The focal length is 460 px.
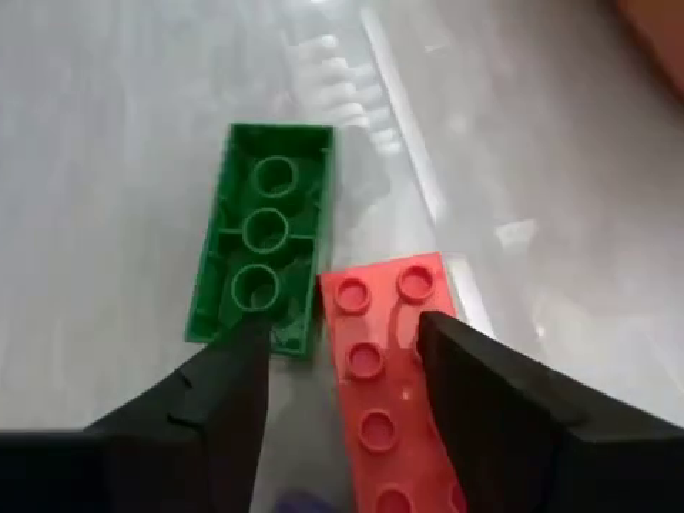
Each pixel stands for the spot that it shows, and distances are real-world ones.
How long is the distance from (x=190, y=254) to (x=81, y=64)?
9.6 centimetres

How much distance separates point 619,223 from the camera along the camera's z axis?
13.8 centimetres

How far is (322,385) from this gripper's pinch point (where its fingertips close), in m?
0.030

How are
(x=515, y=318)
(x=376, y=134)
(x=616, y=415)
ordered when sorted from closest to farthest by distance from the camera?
(x=616, y=415) → (x=515, y=318) → (x=376, y=134)

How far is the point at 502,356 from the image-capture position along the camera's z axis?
0.272 ft

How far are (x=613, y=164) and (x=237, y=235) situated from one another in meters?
0.111

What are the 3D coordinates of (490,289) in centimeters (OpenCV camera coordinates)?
(4.2, 0.9, 13.6)

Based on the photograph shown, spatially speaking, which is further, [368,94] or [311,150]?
[368,94]

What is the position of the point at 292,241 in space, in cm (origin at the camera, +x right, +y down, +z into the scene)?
(-1.4, -0.4, 12.6)

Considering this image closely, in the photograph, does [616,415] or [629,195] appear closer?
[616,415]

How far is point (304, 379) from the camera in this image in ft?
0.438

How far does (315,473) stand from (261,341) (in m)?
0.058

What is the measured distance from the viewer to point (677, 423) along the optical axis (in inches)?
4.84

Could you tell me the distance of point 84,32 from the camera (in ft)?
0.588

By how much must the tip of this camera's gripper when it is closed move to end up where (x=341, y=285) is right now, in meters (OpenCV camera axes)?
(0.000, -0.011, 0.007)

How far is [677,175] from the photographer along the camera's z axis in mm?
141

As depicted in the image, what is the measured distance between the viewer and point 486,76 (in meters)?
0.156

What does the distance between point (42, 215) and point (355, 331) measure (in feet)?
0.404

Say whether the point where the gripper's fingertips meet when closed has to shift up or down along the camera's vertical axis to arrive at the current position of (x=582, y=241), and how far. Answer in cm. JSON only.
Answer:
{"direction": "up", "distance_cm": 2.3}

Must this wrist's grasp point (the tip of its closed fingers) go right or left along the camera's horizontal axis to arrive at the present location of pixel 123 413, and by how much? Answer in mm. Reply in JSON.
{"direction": "left", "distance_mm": 29}

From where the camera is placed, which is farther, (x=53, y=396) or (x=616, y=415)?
(x=53, y=396)

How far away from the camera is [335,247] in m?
0.144

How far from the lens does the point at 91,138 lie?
0.164 m

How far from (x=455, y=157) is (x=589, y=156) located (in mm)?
38

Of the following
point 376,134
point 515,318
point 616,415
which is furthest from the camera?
point 376,134

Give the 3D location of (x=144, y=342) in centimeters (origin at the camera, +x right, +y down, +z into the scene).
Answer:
(-6.2, 2.7, 14.1)

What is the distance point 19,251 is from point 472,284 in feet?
0.500
